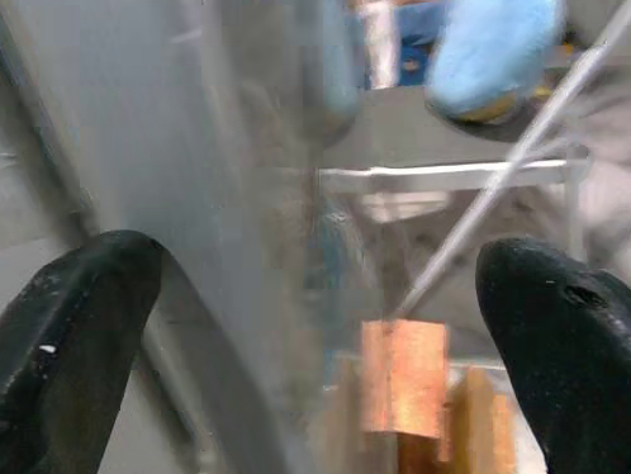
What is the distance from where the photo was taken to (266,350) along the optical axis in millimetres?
114

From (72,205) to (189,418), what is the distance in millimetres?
61

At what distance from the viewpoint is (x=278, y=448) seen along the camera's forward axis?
0.130 meters

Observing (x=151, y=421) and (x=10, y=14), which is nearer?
(x=10, y=14)

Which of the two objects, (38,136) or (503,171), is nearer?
(38,136)

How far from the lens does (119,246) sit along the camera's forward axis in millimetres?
83

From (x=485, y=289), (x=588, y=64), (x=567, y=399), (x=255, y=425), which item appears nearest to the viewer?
(x=567, y=399)

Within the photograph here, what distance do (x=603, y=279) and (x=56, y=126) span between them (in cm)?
9.1

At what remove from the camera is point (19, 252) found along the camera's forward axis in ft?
0.327

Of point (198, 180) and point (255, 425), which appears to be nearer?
point (198, 180)

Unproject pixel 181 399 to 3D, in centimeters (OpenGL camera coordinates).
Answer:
(-3.2, -3.9, -12.3)

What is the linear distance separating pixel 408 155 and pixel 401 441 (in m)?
0.445

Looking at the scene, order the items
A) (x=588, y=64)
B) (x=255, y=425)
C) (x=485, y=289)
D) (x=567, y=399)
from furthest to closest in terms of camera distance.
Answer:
(x=588, y=64), (x=255, y=425), (x=485, y=289), (x=567, y=399)

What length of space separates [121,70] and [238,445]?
95 millimetres

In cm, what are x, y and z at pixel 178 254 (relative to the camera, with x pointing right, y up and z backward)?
(-2.7, -0.3, -9.8)

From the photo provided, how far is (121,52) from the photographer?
3.09 inches

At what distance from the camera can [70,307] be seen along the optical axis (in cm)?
6.7

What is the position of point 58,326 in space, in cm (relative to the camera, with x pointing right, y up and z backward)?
(-3.3, -1.1, -6.4)

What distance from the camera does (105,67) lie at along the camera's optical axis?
0.080 m

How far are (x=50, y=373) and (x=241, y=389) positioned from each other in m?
0.062

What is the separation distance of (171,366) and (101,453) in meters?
0.041

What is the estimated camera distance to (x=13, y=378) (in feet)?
0.187

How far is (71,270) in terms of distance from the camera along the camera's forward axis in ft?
0.241
